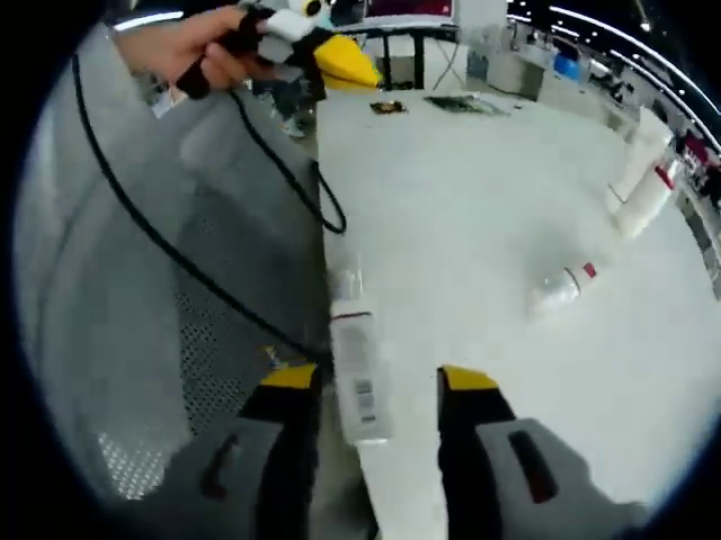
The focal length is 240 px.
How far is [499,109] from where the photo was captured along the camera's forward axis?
380 mm

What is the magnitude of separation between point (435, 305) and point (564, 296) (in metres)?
0.110

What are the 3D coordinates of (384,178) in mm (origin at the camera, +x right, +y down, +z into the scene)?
(9, -95, 251)

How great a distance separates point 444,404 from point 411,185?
0.215 meters

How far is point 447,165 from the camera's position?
0.859 feet

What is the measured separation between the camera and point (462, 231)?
20.8 centimetres

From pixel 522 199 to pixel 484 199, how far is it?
0.052 meters

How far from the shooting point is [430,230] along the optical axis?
0.210 m

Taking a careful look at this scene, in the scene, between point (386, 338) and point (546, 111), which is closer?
point (386, 338)

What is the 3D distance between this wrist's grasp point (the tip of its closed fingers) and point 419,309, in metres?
0.052

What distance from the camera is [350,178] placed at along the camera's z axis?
0.253 metres

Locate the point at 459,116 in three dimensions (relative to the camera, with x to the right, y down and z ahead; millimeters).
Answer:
(149, -266, 348)

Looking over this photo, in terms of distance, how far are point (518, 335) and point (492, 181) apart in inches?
7.16

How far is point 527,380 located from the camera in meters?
0.135

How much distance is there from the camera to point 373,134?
0.309 metres

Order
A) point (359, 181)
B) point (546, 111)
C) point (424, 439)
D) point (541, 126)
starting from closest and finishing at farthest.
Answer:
1. point (424, 439)
2. point (359, 181)
3. point (541, 126)
4. point (546, 111)

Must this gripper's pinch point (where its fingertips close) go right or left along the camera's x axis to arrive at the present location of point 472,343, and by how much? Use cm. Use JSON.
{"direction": "right", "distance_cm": 5.8}

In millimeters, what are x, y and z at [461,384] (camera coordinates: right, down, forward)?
(36, 52, 87)

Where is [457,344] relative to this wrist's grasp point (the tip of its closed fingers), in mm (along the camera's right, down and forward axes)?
(47, 3, 28)

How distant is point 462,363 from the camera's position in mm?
148

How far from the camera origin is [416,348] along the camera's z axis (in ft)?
0.513

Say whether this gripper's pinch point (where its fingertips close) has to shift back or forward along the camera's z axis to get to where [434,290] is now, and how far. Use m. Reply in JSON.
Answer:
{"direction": "forward", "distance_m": 0.051}

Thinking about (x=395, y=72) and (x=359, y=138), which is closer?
(x=359, y=138)

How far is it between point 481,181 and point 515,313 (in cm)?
15.9

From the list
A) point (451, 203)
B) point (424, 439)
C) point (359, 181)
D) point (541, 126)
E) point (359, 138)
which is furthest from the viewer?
point (541, 126)

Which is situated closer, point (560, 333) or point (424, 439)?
point (424, 439)

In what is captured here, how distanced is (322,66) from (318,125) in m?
0.232
